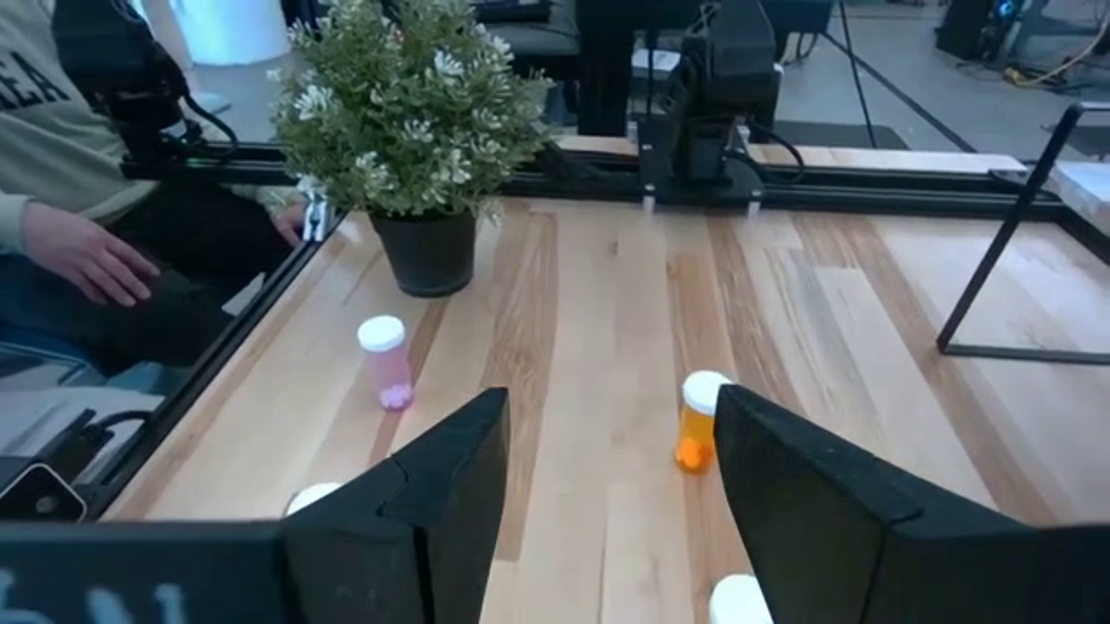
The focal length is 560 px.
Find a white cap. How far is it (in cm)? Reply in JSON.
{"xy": [384, 330], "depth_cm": 33.7}
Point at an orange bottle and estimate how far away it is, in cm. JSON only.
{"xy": [696, 449], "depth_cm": 32.4}
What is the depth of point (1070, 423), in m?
0.36
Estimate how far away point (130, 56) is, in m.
0.56
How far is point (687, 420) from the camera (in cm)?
31.0
